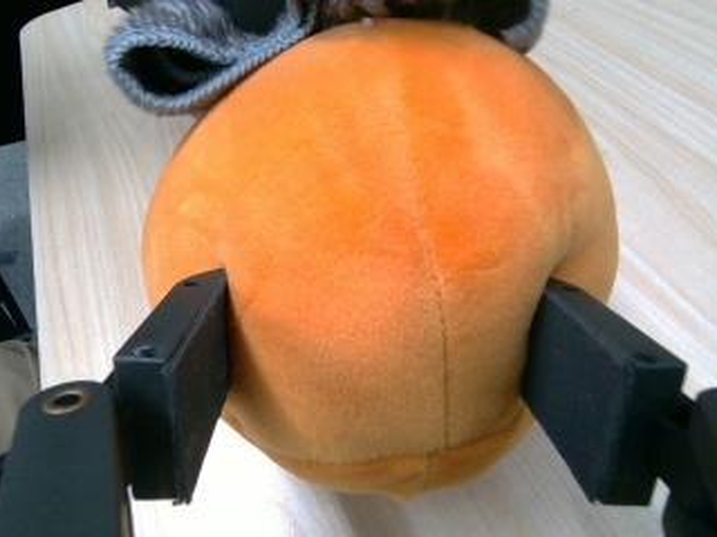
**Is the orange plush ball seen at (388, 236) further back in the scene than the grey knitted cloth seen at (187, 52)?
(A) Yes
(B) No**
B

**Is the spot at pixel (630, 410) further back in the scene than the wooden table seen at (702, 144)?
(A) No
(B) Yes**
A

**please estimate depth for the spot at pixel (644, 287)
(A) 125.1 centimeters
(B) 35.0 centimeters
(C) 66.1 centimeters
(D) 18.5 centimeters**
D

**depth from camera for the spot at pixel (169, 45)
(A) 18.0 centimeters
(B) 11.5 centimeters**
B

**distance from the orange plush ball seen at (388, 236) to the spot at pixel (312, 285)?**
1.5 centimeters

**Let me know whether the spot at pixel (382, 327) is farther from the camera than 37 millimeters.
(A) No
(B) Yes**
B

